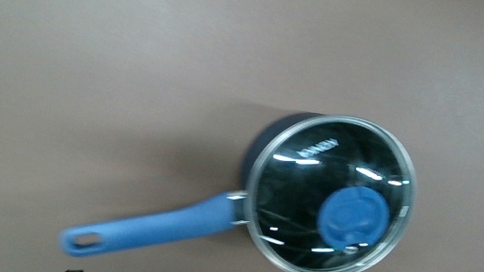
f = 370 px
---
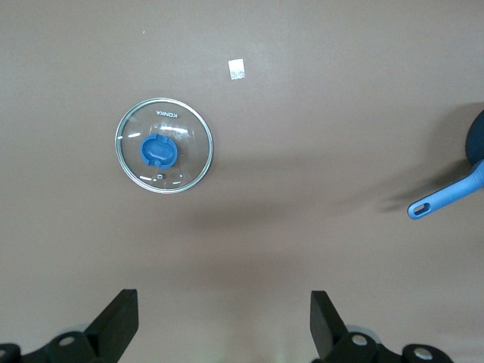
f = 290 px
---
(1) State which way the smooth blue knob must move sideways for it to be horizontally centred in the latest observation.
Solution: Right
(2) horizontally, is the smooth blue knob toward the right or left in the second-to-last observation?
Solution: Right
